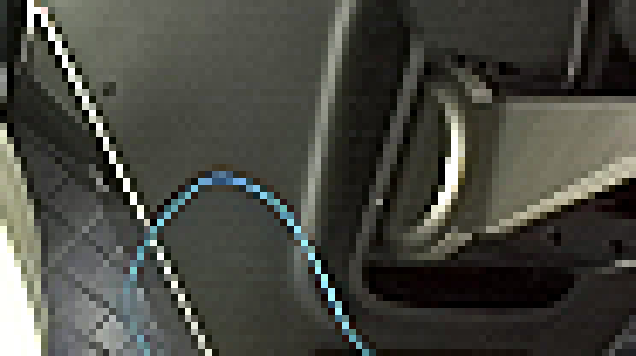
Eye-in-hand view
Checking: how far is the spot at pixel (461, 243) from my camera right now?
15.5 inches
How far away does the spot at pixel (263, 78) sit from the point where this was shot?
15.9 inches
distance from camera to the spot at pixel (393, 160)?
16.2 inches
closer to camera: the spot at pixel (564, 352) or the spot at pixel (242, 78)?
the spot at pixel (242, 78)
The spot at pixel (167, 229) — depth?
15.3 inches
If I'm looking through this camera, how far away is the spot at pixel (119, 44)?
14.3 inches
